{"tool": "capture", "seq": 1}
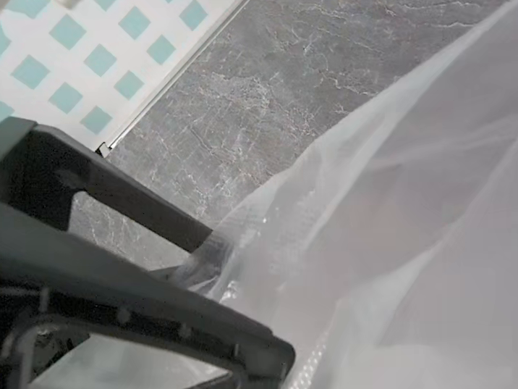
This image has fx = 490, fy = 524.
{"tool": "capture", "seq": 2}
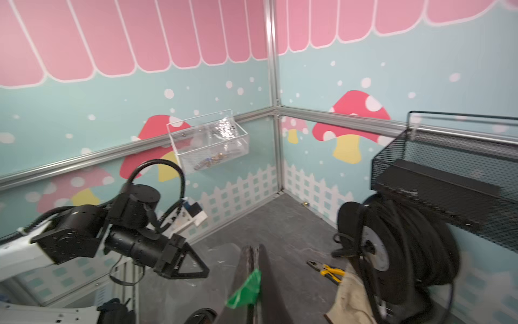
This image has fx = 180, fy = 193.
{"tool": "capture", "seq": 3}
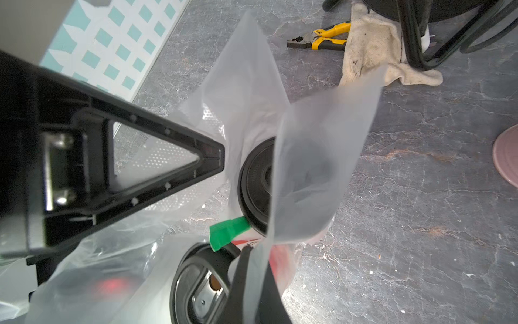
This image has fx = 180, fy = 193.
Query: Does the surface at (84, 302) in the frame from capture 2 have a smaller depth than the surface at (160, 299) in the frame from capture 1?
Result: no
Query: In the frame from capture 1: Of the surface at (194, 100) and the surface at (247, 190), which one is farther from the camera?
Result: the surface at (194, 100)
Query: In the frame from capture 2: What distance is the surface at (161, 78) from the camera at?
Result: 21.8 inches
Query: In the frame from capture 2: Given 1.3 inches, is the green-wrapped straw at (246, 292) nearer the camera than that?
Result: no
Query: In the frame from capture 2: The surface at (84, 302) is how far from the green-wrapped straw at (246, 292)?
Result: 33.8 inches
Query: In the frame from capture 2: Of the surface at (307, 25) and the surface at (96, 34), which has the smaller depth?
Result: the surface at (96, 34)
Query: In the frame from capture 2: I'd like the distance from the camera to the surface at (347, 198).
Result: 25.2 inches
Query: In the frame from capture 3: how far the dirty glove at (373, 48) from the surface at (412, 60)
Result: 2.6 inches
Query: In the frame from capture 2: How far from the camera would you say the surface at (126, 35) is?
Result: 19.1 inches
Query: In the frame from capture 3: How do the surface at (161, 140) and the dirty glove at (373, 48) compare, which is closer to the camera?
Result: the surface at (161, 140)
